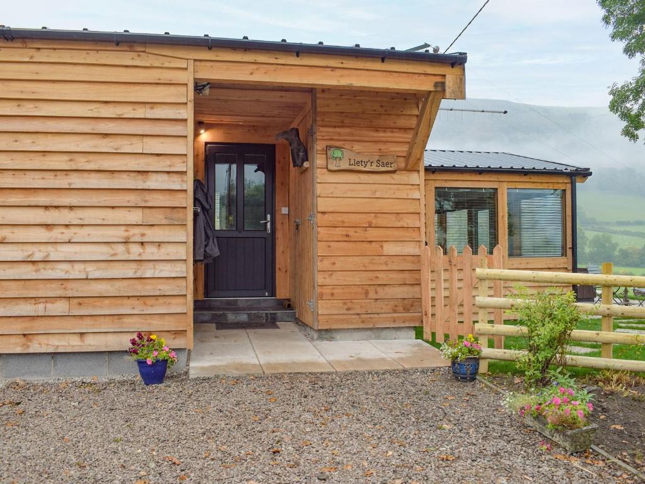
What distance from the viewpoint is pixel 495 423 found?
13.0ft

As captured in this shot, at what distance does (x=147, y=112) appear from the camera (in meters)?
5.36

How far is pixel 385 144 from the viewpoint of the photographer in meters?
6.76

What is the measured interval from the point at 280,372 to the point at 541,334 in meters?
2.34

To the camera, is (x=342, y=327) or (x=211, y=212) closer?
(x=342, y=327)

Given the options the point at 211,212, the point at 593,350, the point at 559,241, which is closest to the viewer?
the point at 593,350

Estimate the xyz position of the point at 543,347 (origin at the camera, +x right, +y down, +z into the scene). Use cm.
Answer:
(180, 86, 442)

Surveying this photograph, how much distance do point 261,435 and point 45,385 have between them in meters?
2.56

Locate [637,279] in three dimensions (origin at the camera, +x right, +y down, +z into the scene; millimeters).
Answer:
(2763, 329, 4766)

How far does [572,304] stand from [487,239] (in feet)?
15.5

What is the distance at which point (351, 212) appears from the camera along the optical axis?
21.8 feet

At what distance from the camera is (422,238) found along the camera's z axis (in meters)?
6.83

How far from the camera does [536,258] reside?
9414 millimetres

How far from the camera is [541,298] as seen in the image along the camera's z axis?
4551 mm

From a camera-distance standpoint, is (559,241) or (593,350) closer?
(593,350)

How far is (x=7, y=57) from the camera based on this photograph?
205 inches

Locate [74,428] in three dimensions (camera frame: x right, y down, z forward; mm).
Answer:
(-1782, 1335, 3893)

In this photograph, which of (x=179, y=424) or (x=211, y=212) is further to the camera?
(x=211, y=212)

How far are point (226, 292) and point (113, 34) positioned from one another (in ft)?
13.3

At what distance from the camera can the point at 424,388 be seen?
189 inches

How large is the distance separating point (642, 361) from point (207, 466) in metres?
4.11

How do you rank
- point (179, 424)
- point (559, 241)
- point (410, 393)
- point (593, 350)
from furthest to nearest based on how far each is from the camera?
1. point (559, 241)
2. point (593, 350)
3. point (410, 393)
4. point (179, 424)

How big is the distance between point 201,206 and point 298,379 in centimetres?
299
